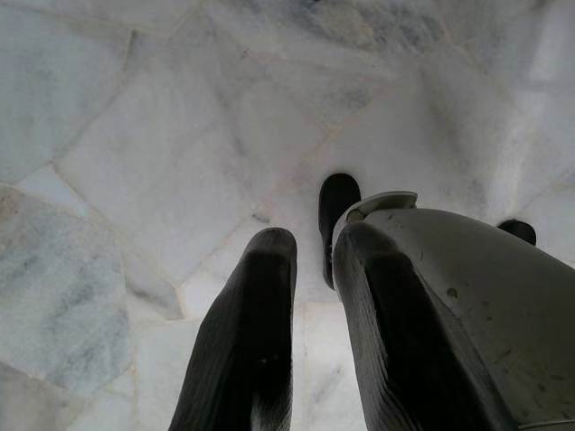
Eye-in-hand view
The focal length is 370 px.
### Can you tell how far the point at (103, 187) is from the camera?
The depth is 66.7 centimeters.

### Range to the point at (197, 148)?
It's roughly 64.7 centimeters from the lens.

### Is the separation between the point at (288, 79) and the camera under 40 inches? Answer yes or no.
Yes.

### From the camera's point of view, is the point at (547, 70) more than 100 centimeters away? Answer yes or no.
No.

